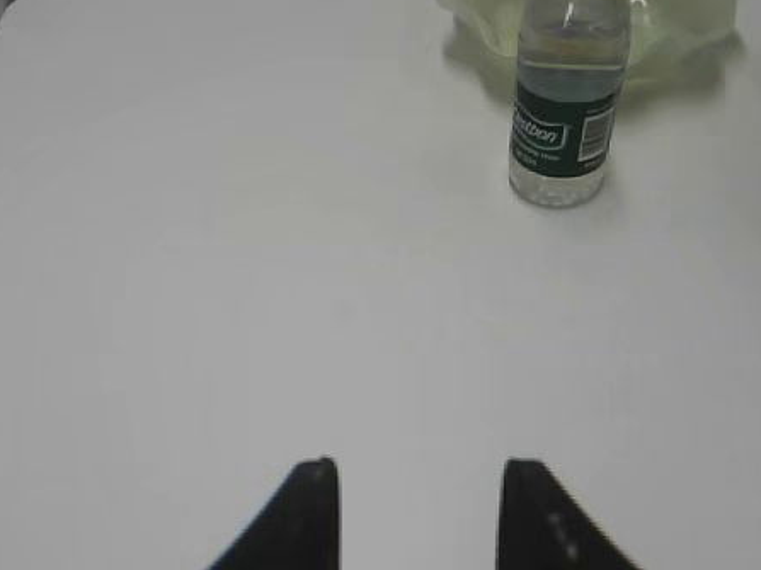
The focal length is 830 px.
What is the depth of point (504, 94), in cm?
58.1
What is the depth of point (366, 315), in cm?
44.9
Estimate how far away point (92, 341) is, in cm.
44.1
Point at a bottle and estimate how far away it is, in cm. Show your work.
Pixel: (574, 36)
Opposite edges: (518, 57), (625, 66)
Size in the image = √((625 − 518)² + (66 − 57)²) = 107 px
Real size ≈ 5.6 cm
Distance from the camera = focal length × real size ÷ size in the image = 830 × 5.6 ÷ 107 = 43.4 cm
